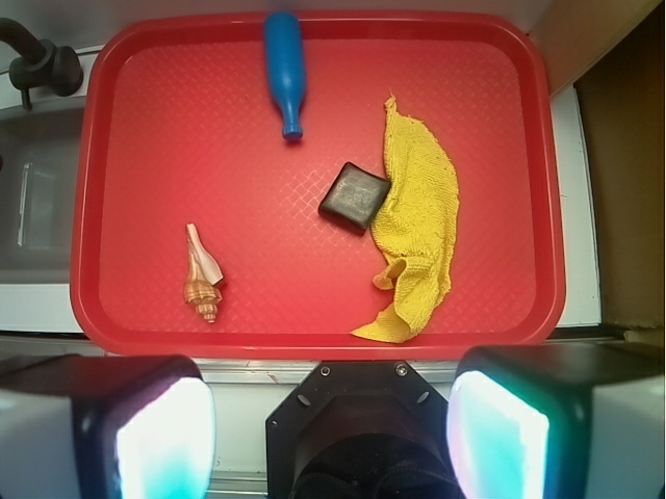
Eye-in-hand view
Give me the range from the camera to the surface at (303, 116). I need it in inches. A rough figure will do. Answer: ~12 inches
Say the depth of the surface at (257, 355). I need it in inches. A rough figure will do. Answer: ~11 inches
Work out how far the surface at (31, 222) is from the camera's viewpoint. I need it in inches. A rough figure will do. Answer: ~12 inches
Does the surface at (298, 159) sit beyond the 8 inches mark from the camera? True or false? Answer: true
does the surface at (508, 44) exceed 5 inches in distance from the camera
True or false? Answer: true
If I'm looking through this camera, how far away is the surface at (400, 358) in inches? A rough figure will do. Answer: ~10 inches
